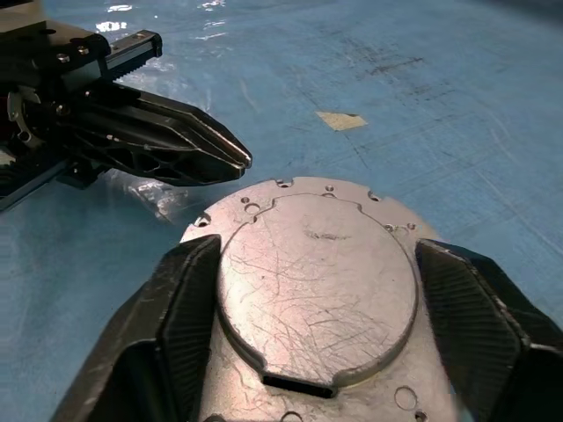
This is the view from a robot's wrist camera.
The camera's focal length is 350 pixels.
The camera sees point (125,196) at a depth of 0.187 metres.
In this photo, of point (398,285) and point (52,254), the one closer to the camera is point (398,285).
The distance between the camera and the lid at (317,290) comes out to 0.089 metres.
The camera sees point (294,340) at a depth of 0.080 metres.
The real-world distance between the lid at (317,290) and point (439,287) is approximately 0.031 metres.
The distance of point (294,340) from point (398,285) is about 0.031 metres.
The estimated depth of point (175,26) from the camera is 0.356 metres.
